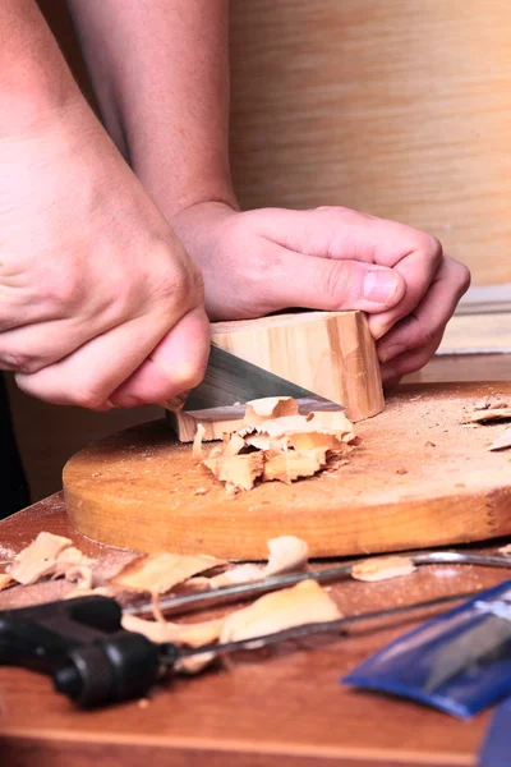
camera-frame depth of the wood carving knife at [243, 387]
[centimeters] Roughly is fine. 72 cm
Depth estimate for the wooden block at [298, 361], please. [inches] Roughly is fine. 28 in
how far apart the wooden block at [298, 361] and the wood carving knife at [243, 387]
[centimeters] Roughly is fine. 3 cm
